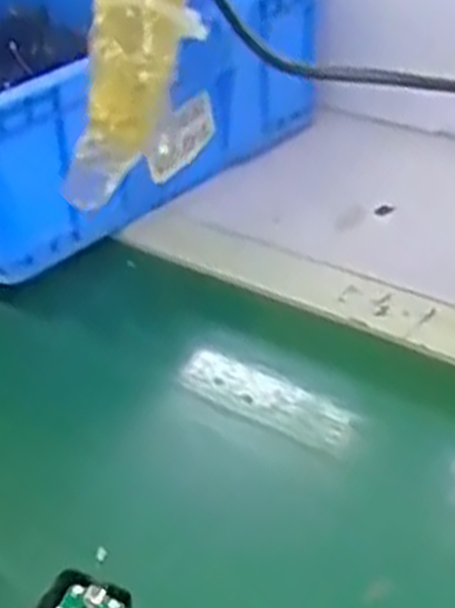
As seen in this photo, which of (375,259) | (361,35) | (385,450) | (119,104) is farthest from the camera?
(361,35)

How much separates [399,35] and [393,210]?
274 millimetres

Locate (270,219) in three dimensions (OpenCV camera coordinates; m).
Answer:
(0.036, -0.069, 0.867)

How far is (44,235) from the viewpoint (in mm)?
795

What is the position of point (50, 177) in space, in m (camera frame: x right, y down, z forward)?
(-0.132, -0.094, 0.786)

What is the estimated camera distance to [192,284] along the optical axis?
0.810m

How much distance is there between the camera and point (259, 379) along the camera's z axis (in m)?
0.681

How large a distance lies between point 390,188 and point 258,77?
15.4 centimetres

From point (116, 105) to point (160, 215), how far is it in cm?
68.9

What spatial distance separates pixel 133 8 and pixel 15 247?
0.612 metres

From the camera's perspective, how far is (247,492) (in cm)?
61.9

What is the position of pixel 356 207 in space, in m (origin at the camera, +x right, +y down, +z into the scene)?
(0.105, -0.078, 0.855)

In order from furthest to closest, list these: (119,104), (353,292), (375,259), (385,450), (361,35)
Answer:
(361,35)
(375,259)
(353,292)
(385,450)
(119,104)

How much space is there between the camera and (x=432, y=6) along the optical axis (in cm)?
104.9

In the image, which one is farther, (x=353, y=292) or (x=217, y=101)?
(x=217, y=101)

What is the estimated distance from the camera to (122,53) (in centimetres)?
18.7

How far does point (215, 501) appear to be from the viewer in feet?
2.046

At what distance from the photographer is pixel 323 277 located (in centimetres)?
76.7

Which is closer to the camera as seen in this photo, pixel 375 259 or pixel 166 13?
pixel 166 13

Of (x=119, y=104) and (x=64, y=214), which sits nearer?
(x=119, y=104)

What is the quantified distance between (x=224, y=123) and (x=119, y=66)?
0.732 meters

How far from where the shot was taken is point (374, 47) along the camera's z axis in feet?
3.432

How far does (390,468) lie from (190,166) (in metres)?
0.388
